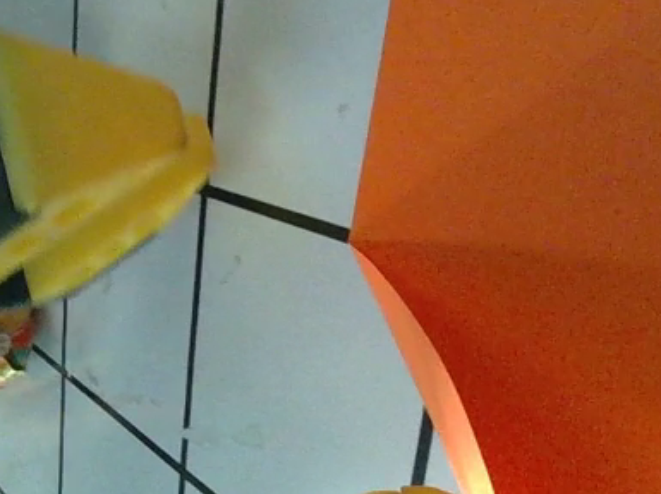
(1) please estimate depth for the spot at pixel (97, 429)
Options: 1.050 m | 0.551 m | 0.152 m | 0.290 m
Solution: 0.290 m
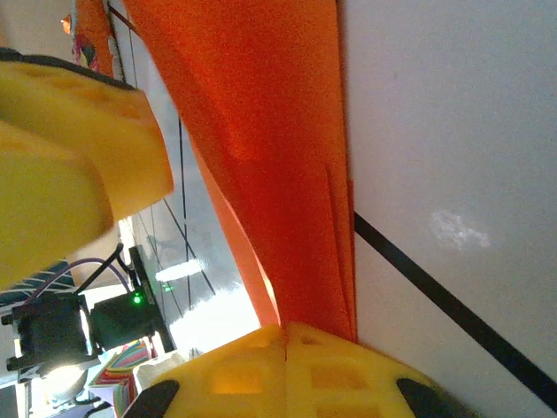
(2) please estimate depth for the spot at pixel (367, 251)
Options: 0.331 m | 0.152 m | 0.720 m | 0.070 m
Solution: 0.070 m
